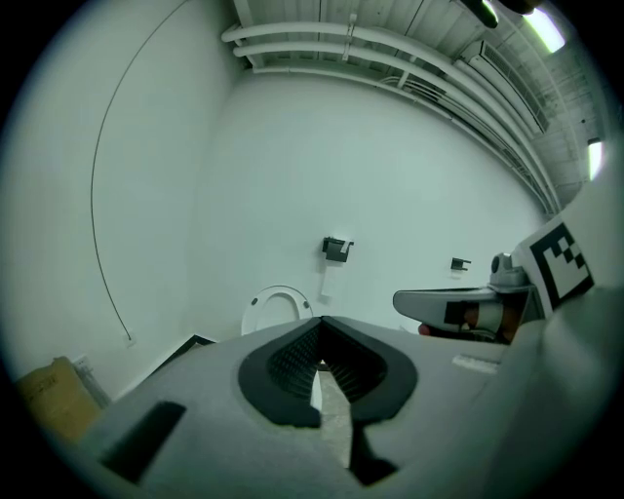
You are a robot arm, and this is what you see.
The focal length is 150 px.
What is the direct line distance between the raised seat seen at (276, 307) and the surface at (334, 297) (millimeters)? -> Roughly 438 mm in a straight line.
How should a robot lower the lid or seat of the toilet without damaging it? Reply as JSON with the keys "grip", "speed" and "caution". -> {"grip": "hold the front edge lightly", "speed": "slow", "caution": "guide it all the way down so it does not slam"}
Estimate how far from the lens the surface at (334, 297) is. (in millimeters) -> It's about 987 mm away.
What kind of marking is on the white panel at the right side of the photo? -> It has a black and white square marker with a blocky, pixel-like pattern.
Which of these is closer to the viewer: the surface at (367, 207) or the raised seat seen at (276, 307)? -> The nearer one is the raised seat seen at (276, 307).
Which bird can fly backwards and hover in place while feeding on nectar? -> The hummingbird
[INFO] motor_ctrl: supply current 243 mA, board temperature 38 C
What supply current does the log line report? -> The log line reports a supply current of 243 mA.
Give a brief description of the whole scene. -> A wide fisheye view shows a plain, pale-walled restroom with a toilet and a dark holder mounted on the wall. Pipes and bright lights run along the ceiling, and grey gripper equipment fills the foreground.
